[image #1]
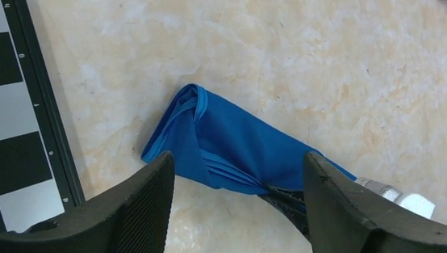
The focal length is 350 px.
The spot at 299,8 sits 41.0 cm from the camera.
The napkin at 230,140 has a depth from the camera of 33.8 cm.
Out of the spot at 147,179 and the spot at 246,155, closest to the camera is the spot at 147,179.
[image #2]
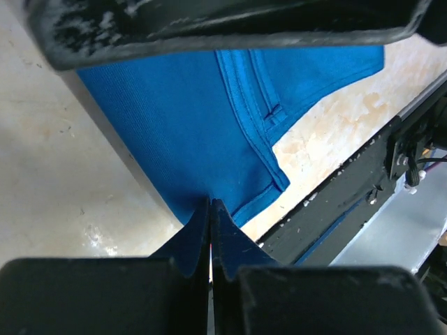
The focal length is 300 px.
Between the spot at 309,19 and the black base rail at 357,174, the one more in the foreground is the spot at 309,19.
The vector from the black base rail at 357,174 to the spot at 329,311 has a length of 29.4 cm.
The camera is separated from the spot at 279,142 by 19.8 cm.
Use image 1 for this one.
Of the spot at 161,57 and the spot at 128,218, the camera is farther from the spot at 161,57.
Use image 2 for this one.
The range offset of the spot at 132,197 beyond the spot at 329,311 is 10.9 cm.
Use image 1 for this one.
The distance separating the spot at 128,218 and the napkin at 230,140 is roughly 25.0 cm.
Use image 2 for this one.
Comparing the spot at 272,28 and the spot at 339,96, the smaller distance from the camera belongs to the spot at 272,28.
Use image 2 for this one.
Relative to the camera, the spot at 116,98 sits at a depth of 11.4 cm.
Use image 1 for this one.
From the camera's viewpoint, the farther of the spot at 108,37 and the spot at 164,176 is the spot at 108,37.
